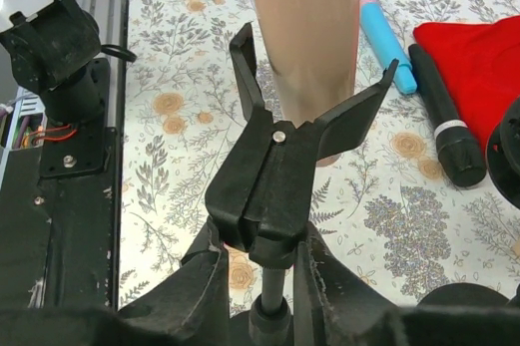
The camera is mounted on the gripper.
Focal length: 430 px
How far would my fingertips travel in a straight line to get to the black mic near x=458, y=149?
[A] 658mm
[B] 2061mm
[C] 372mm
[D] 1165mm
C
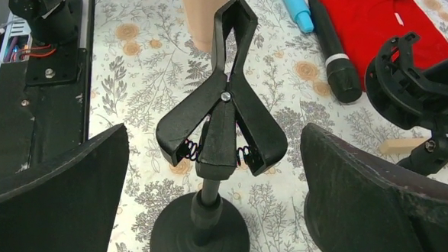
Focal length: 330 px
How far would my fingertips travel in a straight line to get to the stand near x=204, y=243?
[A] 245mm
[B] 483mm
A
